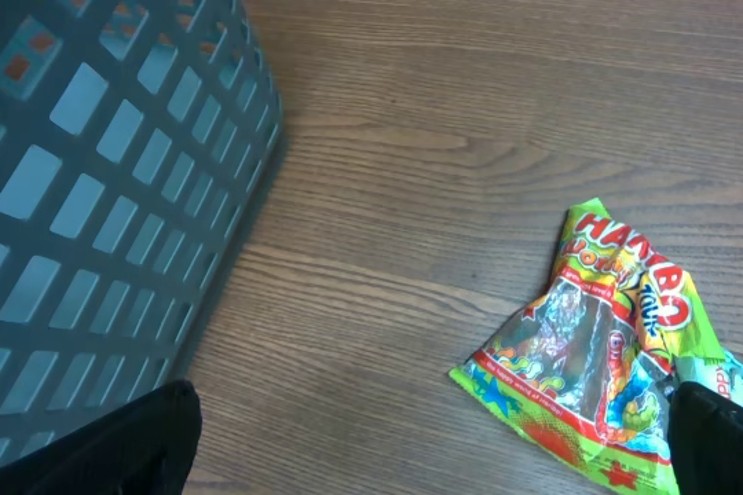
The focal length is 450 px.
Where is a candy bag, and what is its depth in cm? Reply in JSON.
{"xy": [568, 373], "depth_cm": 26.7}
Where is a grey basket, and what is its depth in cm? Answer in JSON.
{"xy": [134, 114], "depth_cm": 19.8}
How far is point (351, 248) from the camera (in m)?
0.342
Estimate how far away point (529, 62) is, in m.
0.380
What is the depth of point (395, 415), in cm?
30.2
